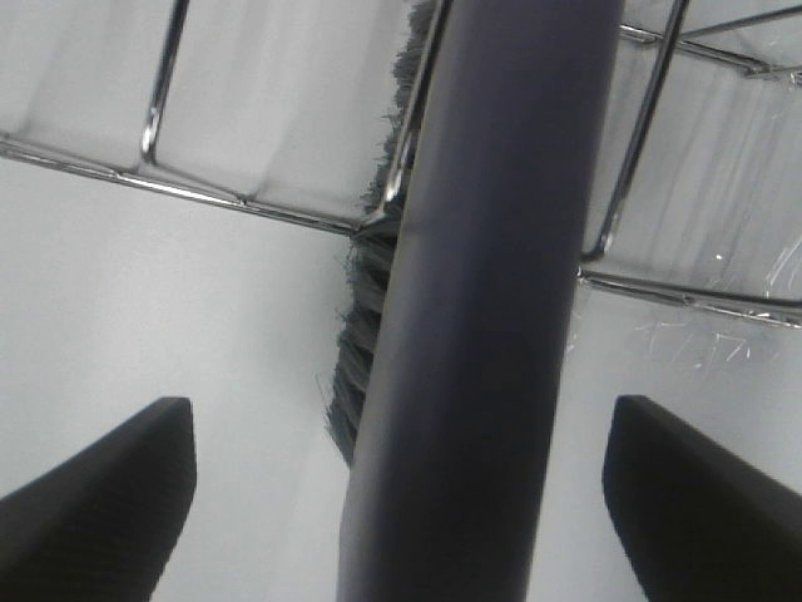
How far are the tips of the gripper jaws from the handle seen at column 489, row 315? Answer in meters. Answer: 0.041 meters
